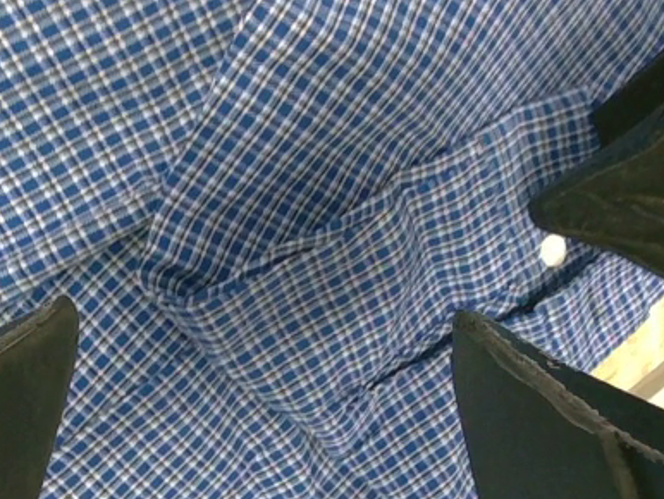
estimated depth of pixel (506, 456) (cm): 11
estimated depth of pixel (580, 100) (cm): 26
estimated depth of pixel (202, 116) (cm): 19
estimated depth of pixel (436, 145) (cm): 23
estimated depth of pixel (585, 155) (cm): 26
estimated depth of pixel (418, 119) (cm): 22
